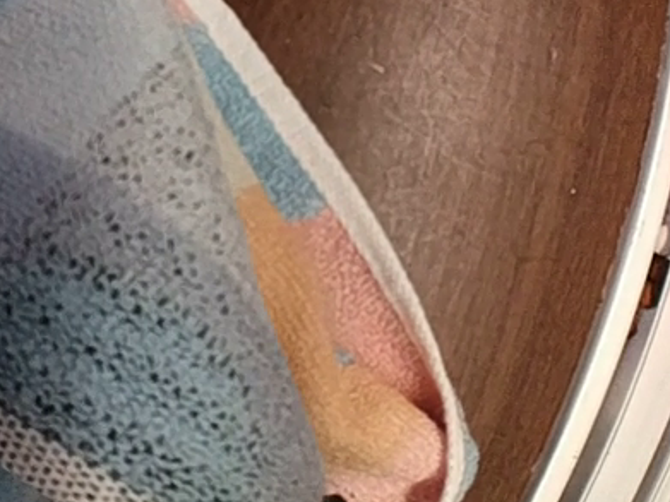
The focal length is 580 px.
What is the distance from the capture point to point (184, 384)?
0.066m

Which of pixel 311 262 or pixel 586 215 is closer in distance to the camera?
pixel 311 262

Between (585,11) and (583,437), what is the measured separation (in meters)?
0.109

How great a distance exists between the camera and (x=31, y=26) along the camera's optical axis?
2.81 inches

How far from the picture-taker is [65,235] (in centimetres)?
6.4

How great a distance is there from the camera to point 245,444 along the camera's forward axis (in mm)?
70

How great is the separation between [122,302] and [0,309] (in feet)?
0.049

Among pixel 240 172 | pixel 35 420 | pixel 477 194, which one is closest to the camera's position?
pixel 35 420

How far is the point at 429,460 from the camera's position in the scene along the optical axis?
11.4cm

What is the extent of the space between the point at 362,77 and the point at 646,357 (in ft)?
0.350

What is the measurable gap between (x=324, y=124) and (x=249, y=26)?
0.025m

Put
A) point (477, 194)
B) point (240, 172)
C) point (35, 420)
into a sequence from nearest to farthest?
point (35, 420) → point (240, 172) → point (477, 194)

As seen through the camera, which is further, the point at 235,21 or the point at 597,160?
the point at 597,160

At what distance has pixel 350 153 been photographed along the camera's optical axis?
0.117 metres

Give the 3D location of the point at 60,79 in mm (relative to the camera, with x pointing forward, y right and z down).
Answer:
(70, -37, -23)

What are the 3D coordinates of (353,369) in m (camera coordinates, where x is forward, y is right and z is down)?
(0.112, 0.004, 0.023)

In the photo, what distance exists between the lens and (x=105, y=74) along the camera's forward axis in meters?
0.072

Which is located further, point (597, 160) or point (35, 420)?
point (597, 160)

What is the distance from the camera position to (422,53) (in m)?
0.118

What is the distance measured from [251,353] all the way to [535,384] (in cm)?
8.8

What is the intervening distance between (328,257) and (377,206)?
17 millimetres

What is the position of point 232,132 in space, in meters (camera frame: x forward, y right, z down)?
(0.105, -0.019, -0.022)

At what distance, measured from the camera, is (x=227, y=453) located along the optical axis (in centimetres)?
6.8
